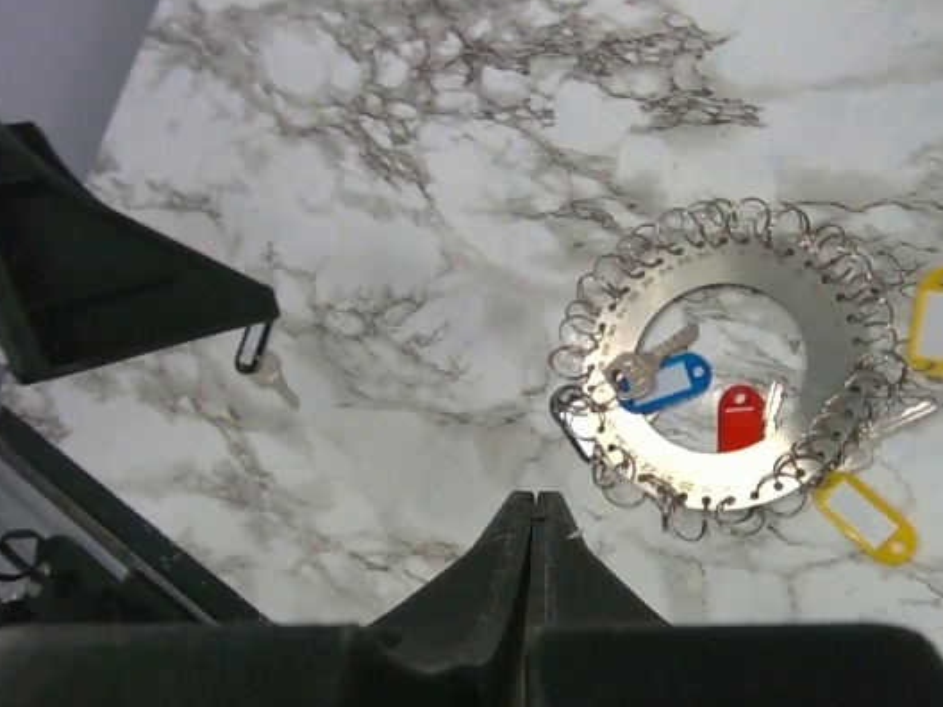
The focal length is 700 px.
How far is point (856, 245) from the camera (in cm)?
33.0
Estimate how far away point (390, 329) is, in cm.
43.9
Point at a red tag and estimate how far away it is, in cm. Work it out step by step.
Position in the image: (740, 404)
Opposite edges: (741, 386), (741, 447)
Apparent size = 447 - 386 = 61 px
Physical size ≈ 3.0 cm
Depth = focal length × physical size / apparent size = 700 × 3.0 / 61 = 34.4 cm
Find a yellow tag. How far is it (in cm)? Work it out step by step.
Position in the image: (854, 509)
Opposite edges: (824, 482), (910, 557)
Apparent size = √((910 - 824)² + (557 - 482)²) = 114 px
Physical size ≈ 4.7 cm
Depth = focal length × physical size / apparent size = 700 × 4.7 / 114 = 28.9 cm
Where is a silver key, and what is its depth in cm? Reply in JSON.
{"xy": [636, 366], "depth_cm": 36.3}
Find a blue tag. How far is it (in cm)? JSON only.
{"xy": [684, 375], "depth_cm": 35.3}
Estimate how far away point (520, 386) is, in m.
0.394
